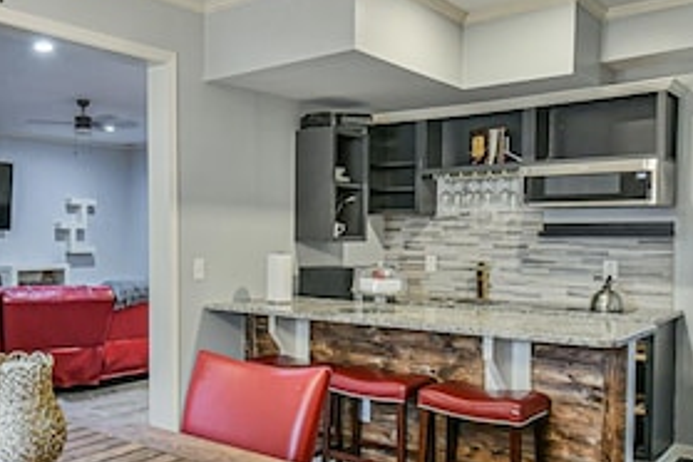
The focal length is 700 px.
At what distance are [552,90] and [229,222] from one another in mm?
2127

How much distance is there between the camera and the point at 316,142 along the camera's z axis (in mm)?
4793

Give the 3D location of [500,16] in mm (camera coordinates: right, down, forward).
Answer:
(815, -1205, 4328)

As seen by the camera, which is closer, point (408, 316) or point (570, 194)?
point (408, 316)

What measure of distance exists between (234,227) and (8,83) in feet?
9.95

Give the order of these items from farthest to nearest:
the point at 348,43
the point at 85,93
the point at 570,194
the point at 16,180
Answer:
the point at 16,180, the point at 85,93, the point at 570,194, the point at 348,43

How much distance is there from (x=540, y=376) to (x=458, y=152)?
2120 mm

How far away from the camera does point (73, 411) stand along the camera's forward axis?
15.7 feet

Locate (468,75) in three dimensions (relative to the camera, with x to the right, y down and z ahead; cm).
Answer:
(66, -90, 442)

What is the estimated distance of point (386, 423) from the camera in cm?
373

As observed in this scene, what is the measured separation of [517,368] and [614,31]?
223cm

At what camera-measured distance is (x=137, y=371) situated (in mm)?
6054

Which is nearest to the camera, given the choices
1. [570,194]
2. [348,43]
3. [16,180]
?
[348,43]

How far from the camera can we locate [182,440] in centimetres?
185

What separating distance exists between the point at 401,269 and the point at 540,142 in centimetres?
132

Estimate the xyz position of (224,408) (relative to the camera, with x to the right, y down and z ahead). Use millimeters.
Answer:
(-363, 525, 2018)

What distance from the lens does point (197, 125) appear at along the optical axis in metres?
3.96

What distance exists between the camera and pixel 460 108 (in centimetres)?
492

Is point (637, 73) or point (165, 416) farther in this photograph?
point (637, 73)

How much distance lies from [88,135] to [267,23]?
5613 millimetres

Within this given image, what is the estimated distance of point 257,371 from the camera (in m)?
2.04

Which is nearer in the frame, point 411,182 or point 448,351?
point 448,351

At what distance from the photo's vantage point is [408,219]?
540 cm
